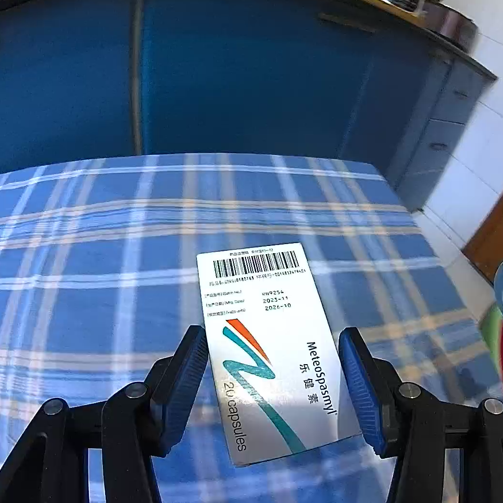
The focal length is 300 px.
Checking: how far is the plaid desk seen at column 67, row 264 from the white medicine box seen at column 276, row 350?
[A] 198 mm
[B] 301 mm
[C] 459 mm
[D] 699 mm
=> [A] 198 mm
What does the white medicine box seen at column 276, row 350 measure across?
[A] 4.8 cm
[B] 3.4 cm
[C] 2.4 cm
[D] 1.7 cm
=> [A] 4.8 cm
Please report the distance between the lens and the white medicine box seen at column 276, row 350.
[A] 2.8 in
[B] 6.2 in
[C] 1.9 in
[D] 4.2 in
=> [D] 4.2 in
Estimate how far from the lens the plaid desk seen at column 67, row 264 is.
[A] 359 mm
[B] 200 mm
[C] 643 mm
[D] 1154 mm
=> [B] 200 mm
